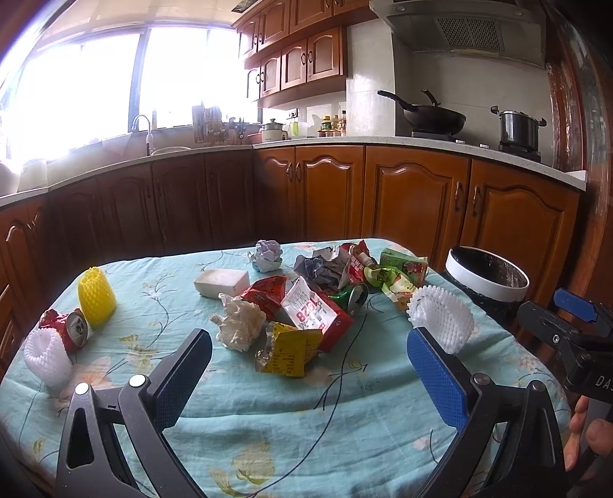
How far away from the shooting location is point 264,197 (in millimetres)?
1544

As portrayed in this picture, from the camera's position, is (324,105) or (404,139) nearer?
(404,139)

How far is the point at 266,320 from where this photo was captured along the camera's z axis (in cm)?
31.0

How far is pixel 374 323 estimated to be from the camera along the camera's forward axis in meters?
0.305

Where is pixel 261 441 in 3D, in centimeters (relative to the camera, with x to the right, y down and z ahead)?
(-4.1, 15.3, 15.8)

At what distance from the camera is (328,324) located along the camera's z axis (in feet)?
0.812

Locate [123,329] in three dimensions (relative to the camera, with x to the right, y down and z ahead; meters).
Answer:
(-0.279, 0.100, 0.264)

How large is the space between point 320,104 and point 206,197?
3.905 ft

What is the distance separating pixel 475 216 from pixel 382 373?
0.769m

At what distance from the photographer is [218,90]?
1.641 m

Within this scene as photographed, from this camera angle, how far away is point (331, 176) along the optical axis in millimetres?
1120

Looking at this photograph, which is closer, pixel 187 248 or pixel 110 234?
pixel 110 234

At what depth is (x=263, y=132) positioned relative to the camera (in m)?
1.610

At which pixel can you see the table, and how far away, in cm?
[238,429], 16.6 cm

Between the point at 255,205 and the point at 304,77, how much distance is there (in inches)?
40.08

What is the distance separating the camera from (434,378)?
0.259 ft

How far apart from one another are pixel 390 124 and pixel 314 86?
737 millimetres

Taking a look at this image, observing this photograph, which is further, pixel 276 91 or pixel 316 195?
pixel 276 91
